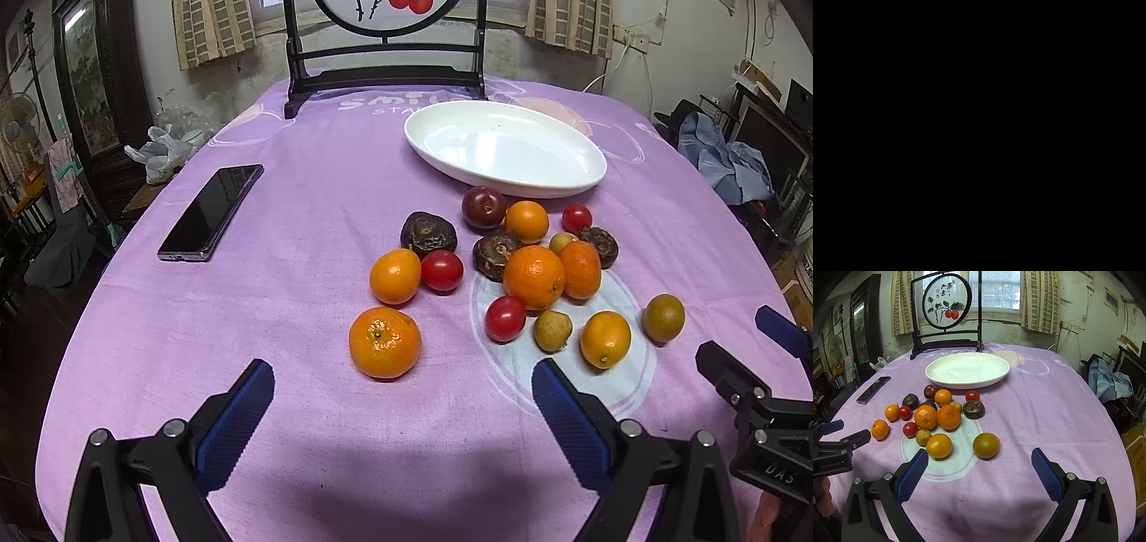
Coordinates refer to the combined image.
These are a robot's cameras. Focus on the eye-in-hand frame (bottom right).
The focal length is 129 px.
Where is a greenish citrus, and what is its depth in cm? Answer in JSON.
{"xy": [986, 445], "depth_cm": 17.4}
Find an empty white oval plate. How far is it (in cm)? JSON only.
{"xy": [968, 369], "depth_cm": 40.5}
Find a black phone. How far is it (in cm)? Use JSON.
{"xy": [874, 389], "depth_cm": 33.6}
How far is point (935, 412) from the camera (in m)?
0.22
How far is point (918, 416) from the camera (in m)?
0.21
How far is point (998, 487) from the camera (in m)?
0.15
